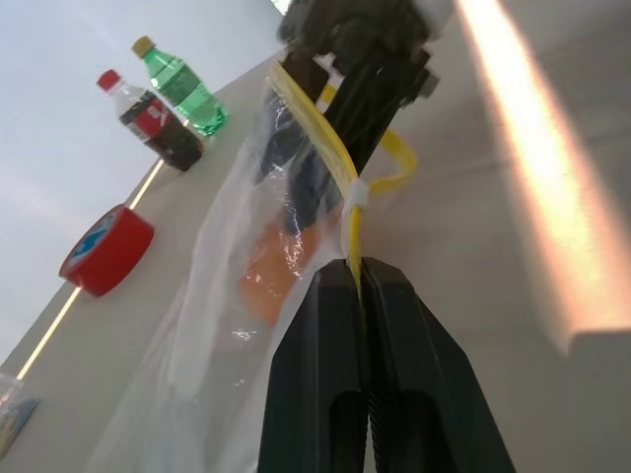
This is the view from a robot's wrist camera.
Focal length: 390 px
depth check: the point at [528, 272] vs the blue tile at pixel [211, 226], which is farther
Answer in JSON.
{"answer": null}
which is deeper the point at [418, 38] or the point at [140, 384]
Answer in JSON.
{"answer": "point at [140, 384]"}
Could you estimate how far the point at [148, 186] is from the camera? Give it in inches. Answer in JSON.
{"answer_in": 27.1}
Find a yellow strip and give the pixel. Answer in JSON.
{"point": [335, 159]}
